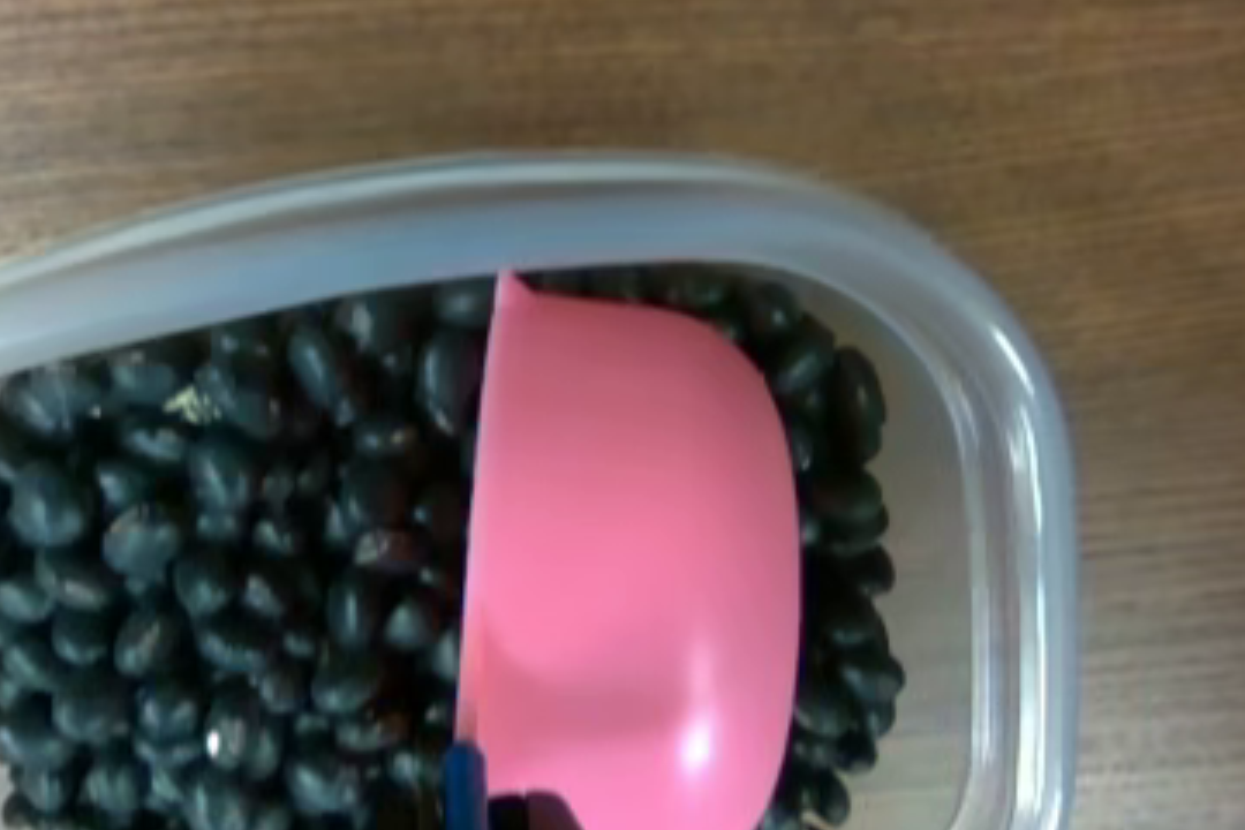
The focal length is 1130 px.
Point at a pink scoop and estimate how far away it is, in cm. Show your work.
Location: (638, 551)
Edges: (470, 577), (797, 601)
Span in the image = √((797 - 470)² + (601 - 577)²) = 328 px
Actual span ≈ 3.6 cm
Depth = focal length · actual span / span in the image = 1130 · 3.6 / 328 = 12.4 cm
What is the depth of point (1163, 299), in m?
0.197
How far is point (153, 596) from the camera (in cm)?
14.2
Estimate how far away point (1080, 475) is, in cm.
20.5
